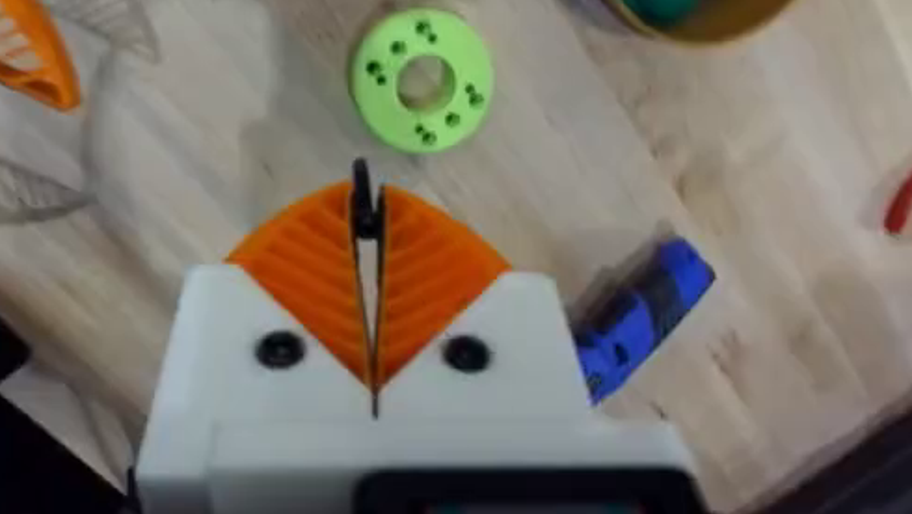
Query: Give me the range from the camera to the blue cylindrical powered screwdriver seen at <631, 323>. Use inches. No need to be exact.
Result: around 19 inches
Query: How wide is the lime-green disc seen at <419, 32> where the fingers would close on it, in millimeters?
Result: around 89 millimeters
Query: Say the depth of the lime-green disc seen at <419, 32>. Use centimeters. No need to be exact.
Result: around 42 centimeters
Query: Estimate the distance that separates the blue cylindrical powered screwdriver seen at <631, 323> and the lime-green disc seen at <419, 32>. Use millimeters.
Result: around 255 millimeters
